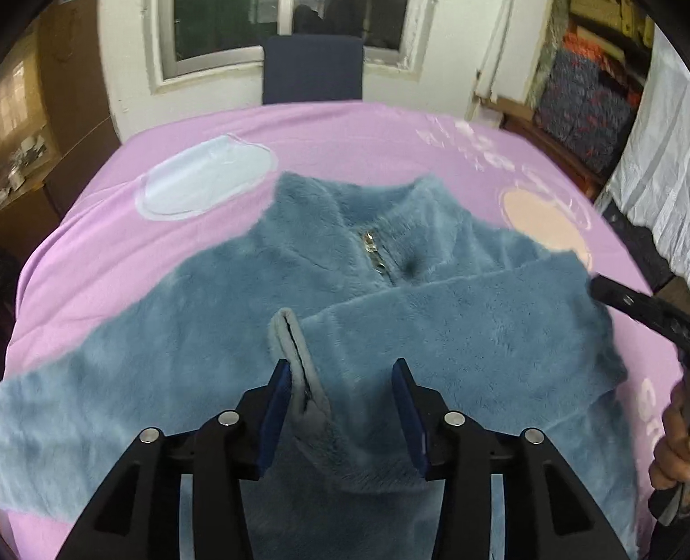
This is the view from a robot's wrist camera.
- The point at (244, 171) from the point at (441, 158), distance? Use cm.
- 25 centimetres
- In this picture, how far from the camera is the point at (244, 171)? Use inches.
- Somewhere near 11 inches.
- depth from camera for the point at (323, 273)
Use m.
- Roughly 0.17 metres.
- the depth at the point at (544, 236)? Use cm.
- That's 27 centimetres.
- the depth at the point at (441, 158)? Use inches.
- The camera is 13 inches from the point at (441, 158).
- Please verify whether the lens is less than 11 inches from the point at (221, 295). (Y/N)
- Y
